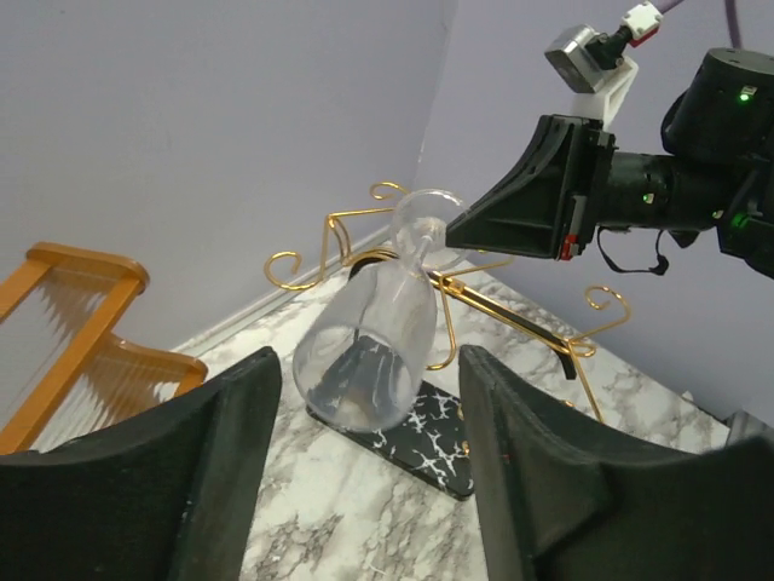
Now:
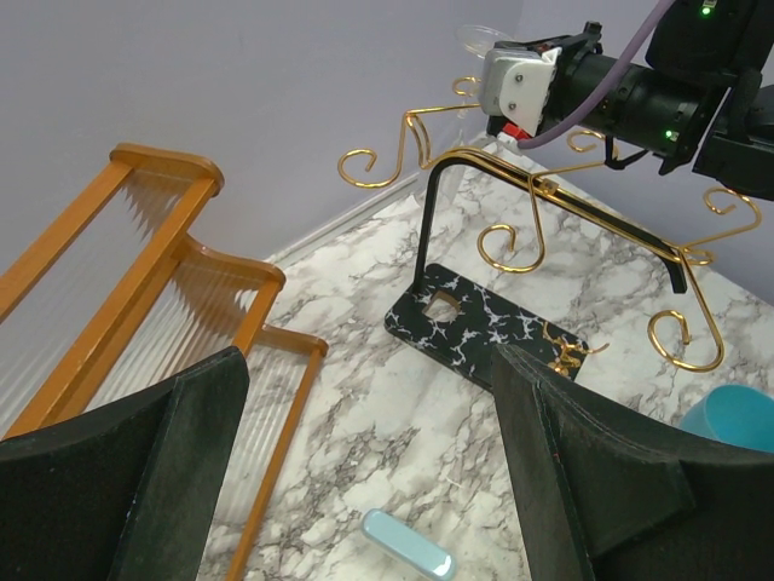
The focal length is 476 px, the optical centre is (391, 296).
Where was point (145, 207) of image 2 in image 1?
[66, 305]
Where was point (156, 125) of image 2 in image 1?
[77, 219]
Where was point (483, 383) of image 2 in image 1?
[403, 464]
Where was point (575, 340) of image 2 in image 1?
hidden
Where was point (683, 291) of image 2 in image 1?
[573, 377]
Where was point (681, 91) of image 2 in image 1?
moved
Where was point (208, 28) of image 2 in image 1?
[138, 131]
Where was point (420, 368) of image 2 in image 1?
[342, 452]
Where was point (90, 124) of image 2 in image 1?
[4, 219]
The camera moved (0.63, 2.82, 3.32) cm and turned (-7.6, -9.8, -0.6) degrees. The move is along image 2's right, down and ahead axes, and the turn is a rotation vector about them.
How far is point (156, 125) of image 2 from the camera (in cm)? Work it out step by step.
Match in image 1: (77, 219)
Lens distortion: small
With the camera's turn undone = (77, 219) rotated by (7.6, 9.8, 0.6) degrees = (177, 160)
Parallax in y = 160 - 125 = 35 px
Pixels from centre = 160 - 296 = -136 px
Depth = (focal length × move down - pixels from centre × move ahead) / parallax = (476 × 2.82 - (-136) × 3.32) / 35 = (1342.32 - (-451.52)) / 35 = 1793.84 / 35 = 51.3 cm
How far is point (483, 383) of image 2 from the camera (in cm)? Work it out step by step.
Match in image 1: (403, 464)
Lens distortion: small
With the camera's turn undone = (403, 464) rotated by (7.6, 9.8, 0.6) degrees = (482, 399)
Parallax in y = 399 - 383 = 16 px
Pixels from centre = 399 - 296 = 103 px
Depth = (focal length × move down - pixels from centre × move ahead) / parallax = (476 × 2.82 - 103 × 3.32) / 16 = (1342.32 - 341.96) / 16 = 1000.36 / 16 = 62.5 cm
